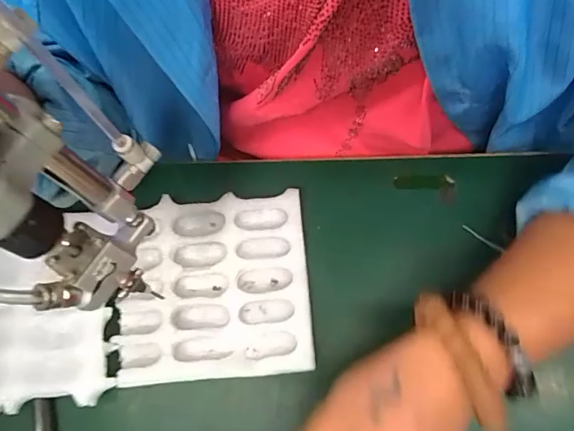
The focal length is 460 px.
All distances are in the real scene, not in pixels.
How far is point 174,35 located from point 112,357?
0.211 metres

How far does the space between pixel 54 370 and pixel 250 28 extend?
0.250 metres

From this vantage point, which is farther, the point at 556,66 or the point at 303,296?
the point at 303,296

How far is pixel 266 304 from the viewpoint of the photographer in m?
0.332

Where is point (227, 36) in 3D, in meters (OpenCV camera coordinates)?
(-0.037, -0.111, 0.287)

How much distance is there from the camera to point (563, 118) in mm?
323

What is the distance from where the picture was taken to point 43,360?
308 mm

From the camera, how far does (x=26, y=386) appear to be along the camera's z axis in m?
0.301

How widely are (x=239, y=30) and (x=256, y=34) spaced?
0.010 m

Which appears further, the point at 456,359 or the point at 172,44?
the point at 172,44

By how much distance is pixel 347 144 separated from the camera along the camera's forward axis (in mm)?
386

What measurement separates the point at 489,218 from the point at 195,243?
223mm

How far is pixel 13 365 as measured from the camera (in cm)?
30.5

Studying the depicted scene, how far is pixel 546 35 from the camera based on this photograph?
0.227 metres

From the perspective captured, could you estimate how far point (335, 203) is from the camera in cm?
36.5

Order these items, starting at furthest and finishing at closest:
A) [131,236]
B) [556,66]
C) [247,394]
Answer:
1. [247,394]
2. [556,66]
3. [131,236]

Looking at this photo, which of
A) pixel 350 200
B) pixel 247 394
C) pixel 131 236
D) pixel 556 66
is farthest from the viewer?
pixel 350 200

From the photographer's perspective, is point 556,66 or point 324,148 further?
point 324,148

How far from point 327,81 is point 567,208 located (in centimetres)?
16.5

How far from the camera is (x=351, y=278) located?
0.346m

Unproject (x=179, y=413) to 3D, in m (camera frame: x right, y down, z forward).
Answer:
(-0.073, 0.135, 0.319)

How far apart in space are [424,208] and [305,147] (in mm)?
115

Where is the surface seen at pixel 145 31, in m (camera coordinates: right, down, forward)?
(-0.074, -0.096, 0.245)
